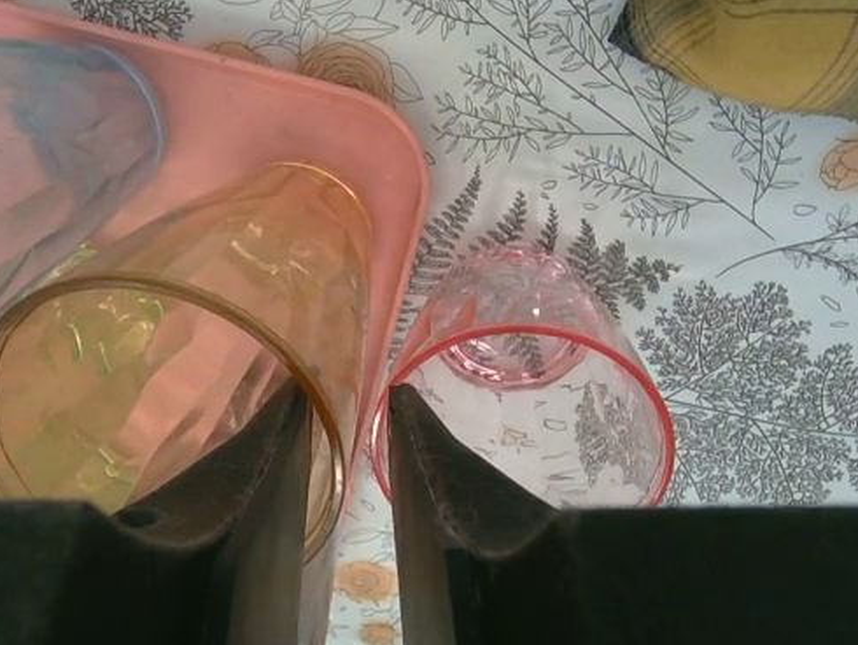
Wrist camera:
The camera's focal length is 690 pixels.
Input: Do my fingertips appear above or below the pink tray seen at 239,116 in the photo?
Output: below
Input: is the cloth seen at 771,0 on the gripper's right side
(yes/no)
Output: yes
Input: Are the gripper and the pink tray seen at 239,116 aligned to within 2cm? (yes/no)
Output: no
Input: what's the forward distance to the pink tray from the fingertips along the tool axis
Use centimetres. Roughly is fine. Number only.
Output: 13
